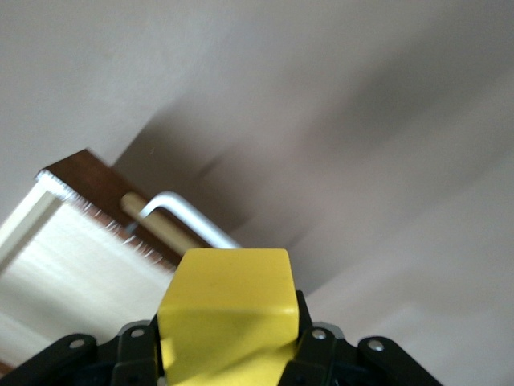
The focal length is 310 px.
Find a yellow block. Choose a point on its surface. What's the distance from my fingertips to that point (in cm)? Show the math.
Where the fingertips would meet: pixel (238, 307), depth ~ 16.4 cm
Yellow block: pixel (227, 315), depth ~ 11.4 cm
Forward = object depth - fingertip depth = 11.4 - 16.4 = -5.0 cm
Right of the fingertips ~ -0.1 cm
Down from the fingertips ~ -1.5 cm
Total distance = sqrt(forward**2 + right**2 + down**2) = sqrt((-5.0)**2 + (-0.1)**2 + (-1.5)**2) = 5.2 cm
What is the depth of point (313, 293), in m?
0.511
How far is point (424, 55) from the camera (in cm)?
35.7
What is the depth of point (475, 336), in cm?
54.9
